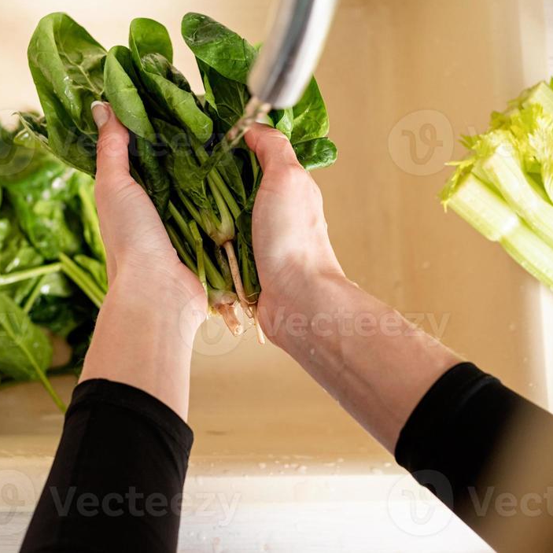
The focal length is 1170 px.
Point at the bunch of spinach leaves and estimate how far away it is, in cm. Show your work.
Pixel: (173, 135)
Edge pixels: (49, 16), (259, 285)
Size in the image = sqrt((259 - 49)^2 + (285 - 16)^2) = 341 px
Physical size ≈ 17.9 cm
Depth = focal length * physical size / size in the image = 1170 * 17.9 / 341 = 61.4 cm
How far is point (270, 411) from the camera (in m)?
0.710
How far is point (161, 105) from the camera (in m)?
0.600
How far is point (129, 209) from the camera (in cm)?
59.4
